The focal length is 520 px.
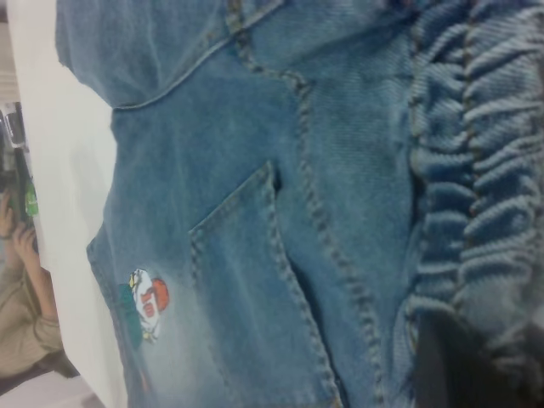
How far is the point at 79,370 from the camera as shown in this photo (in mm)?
850

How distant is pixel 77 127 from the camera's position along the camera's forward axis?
2.018 feet

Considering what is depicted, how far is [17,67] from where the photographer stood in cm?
88.9

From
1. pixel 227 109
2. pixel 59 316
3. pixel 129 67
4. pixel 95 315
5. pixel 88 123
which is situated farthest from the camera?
pixel 59 316

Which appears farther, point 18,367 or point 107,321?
point 18,367

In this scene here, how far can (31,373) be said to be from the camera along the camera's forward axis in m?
2.115

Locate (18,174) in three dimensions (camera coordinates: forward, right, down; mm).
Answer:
(1953, -932, -127)

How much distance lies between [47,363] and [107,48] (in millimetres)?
2013

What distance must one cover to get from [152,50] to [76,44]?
0.161 metres

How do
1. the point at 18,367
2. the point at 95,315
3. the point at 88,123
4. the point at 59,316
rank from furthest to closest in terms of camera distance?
the point at 18,367 → the point at 59,316 → the point at 95,315 → the point at 88,123

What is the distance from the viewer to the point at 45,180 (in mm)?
838

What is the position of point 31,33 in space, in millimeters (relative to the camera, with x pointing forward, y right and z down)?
(746, -337, -251)

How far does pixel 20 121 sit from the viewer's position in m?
1.822

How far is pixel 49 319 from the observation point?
2.034 metres

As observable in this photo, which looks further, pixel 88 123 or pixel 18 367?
pixel 18 367

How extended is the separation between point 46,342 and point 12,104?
129.4 centimetres

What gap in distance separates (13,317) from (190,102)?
2.158 metres

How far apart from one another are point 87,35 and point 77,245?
378 millimetres

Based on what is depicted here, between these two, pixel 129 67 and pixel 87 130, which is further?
pixel 87 130

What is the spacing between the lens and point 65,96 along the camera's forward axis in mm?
644

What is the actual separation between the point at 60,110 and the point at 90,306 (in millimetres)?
264

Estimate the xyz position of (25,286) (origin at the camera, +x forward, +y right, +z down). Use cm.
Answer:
(206.2, -95.7, 31.0)

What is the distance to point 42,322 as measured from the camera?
2028 mm
